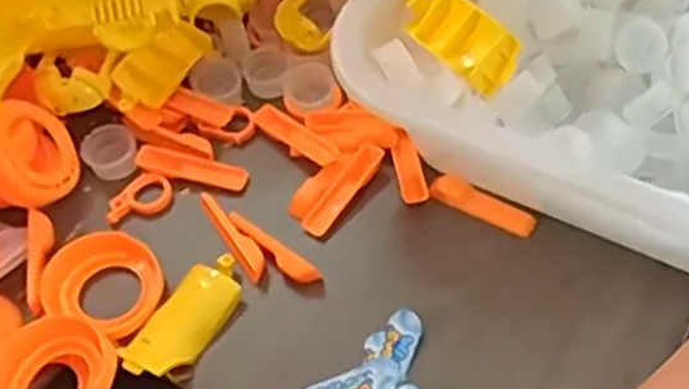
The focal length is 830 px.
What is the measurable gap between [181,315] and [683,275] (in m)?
0.259

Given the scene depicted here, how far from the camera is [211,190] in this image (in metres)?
0.482

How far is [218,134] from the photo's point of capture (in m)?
0.501

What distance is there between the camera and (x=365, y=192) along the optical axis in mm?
474

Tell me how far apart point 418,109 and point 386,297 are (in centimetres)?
9.9

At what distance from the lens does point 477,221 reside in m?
0.452

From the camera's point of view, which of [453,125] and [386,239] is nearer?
[453,125]

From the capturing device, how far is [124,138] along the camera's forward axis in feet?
1.635

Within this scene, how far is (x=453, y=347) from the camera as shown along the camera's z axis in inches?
16.13

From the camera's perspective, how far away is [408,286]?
0.431 meters

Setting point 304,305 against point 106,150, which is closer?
point 304,305

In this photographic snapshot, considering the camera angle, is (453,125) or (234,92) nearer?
(453,125)

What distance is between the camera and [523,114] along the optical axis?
42.9 centimetres

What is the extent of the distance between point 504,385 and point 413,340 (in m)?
0.050

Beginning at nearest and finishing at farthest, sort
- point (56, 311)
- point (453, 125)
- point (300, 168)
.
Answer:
point (453, 125)
point (56, 311)
point (300, 168)

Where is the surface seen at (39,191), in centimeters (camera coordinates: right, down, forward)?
(-16.2, -0.1, 46.6)

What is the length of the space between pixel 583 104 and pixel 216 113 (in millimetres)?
212

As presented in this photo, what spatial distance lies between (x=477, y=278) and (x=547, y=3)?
0.504ft

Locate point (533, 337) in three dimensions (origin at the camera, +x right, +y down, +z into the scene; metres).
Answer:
(0.095, 0.072, 0.409)

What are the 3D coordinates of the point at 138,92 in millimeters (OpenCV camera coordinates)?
(-118, -58, 498)

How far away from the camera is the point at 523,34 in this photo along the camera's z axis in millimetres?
454

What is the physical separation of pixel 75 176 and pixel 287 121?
0.121 m

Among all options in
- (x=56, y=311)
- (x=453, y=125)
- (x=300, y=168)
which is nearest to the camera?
(x=453, y=125)
